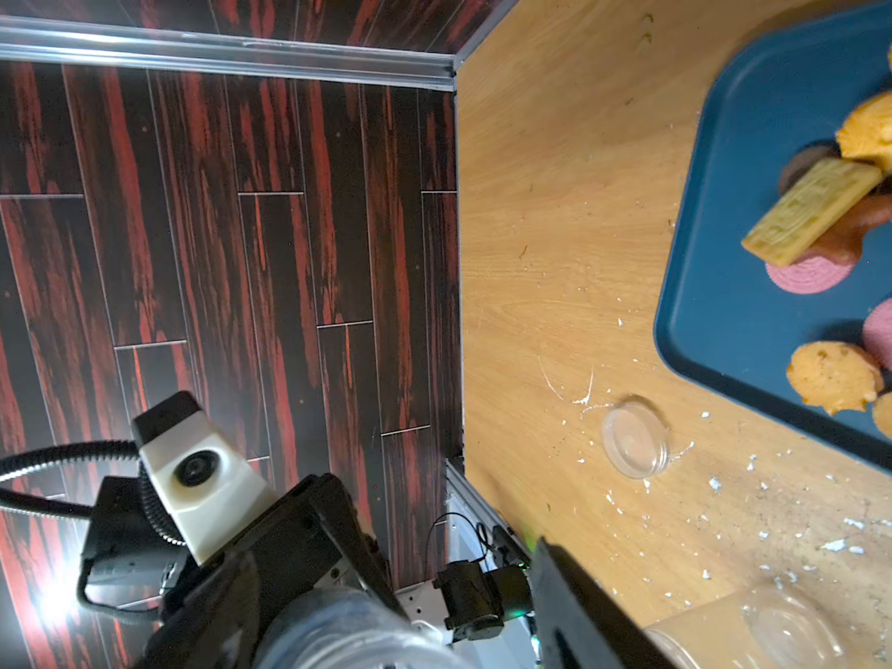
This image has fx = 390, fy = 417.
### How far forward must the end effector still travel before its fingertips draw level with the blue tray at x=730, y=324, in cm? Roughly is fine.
21 cm in the pointing direction.

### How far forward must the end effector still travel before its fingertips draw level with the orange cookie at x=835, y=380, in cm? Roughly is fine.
13 cm in the pointing direction.

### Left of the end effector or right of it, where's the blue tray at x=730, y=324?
Looks like right.

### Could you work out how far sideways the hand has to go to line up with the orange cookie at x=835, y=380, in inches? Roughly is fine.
Probably 10 in right.

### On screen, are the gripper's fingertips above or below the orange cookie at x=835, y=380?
The gripper's fingertips appear below the orange cookie at x=835, y=380 in the photo.

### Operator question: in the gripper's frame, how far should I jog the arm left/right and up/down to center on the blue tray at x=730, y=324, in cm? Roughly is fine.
It's 25 cm right and 3 cm down.

